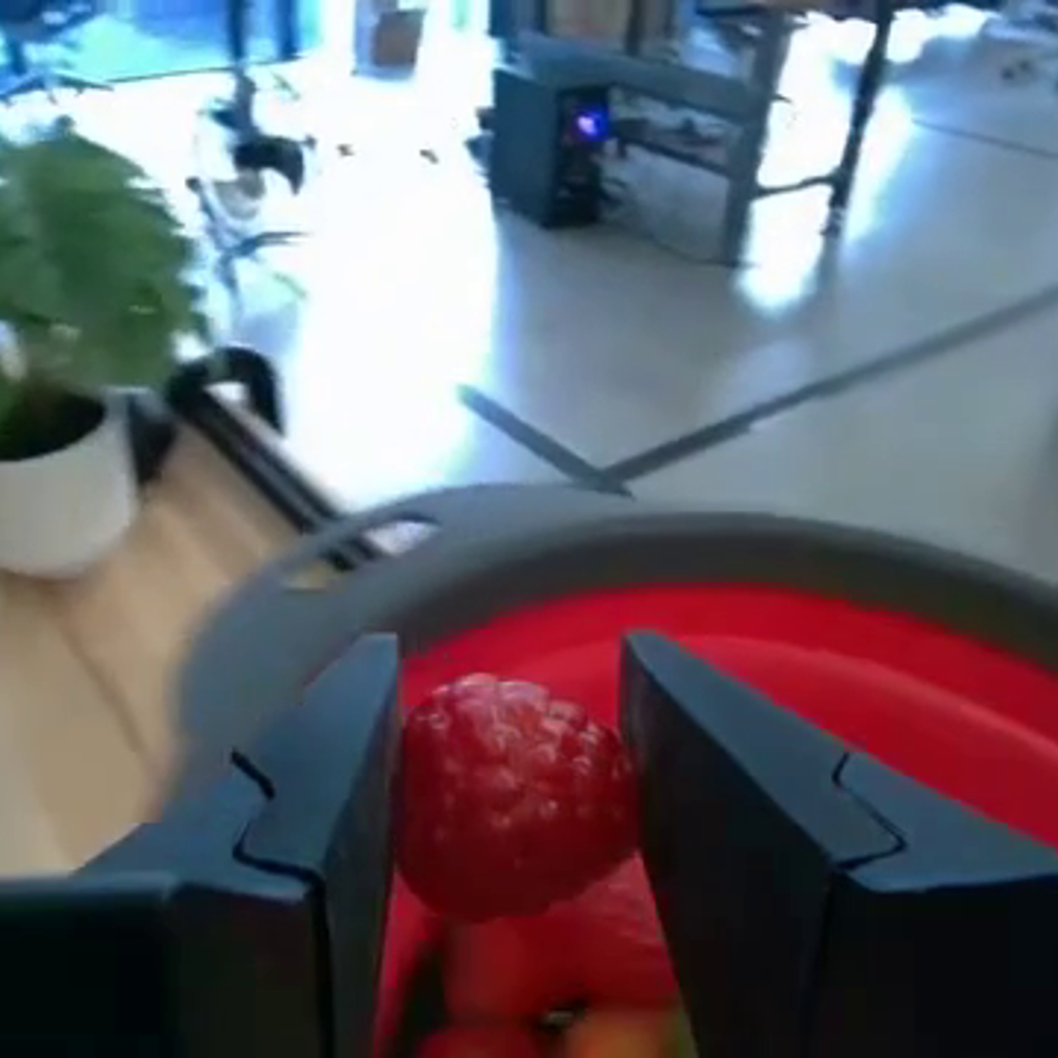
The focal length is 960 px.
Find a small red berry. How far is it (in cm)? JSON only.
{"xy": [518, 821], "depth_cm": 8.8}
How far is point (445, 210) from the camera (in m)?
3.620
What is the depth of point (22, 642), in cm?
48.3
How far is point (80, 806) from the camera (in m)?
0.401
